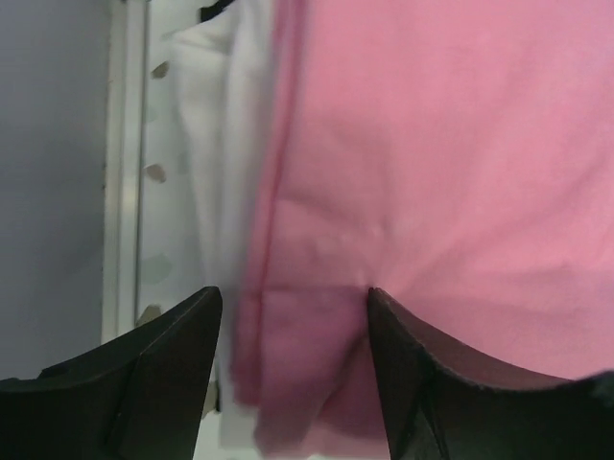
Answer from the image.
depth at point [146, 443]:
8.1 cm
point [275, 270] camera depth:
14.3 cm
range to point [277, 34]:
14.8 cm
